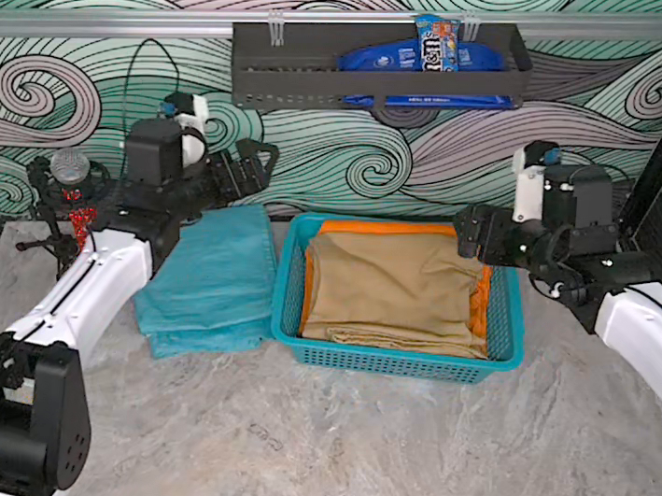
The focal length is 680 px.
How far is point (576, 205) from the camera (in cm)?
65.4
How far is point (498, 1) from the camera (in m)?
0.968
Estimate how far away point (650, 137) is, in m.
1.144
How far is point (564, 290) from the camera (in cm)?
64.1
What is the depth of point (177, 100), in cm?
82.2
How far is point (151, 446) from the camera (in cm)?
95.2
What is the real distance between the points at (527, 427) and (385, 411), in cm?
20.2
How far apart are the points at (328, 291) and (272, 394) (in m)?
0.174
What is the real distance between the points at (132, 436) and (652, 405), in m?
0.755
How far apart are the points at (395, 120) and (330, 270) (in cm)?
30.1
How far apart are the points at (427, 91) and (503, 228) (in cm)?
23.9
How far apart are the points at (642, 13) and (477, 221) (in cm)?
46.1
